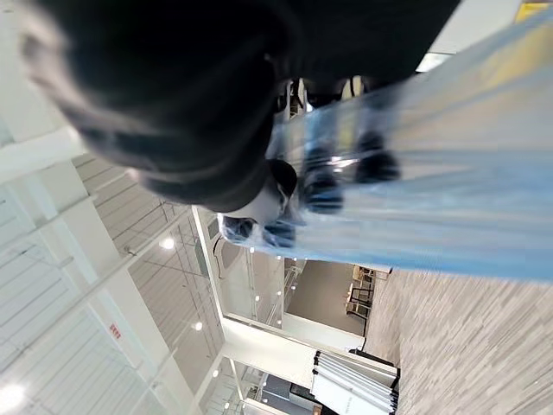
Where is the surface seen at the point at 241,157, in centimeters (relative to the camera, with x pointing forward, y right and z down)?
(6.8, -0.6, -1.5)

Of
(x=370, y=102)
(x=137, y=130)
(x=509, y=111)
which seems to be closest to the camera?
(x=137, y=130)

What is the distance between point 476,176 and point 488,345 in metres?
1.874

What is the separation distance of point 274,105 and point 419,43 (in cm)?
4.1

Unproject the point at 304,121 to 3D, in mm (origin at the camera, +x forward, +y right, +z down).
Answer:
(129, 19, -47)

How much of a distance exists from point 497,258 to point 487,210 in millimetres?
19

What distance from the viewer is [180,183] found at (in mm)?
67

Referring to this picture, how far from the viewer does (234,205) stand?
0.085m

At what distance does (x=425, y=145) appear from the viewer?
8.2 cm

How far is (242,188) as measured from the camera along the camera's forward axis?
0.079 meters

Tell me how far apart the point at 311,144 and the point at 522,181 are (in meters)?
0.077

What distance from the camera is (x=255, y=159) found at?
0.239 ft

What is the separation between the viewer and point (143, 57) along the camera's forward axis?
0.128 feet

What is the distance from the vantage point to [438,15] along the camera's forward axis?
66 millimetres

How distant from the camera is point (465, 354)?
1604mm

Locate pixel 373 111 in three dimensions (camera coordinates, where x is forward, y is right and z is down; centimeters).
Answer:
(10.1, 4.1, -4.0)

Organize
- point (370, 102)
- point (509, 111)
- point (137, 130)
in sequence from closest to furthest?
1. point (137, 130)
2. point (509, 111)
3. point (370, 102)

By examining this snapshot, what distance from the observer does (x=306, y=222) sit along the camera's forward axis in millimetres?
107

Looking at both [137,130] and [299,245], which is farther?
[299,245]

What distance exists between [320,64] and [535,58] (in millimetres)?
65

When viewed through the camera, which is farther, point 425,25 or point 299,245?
point 299,245
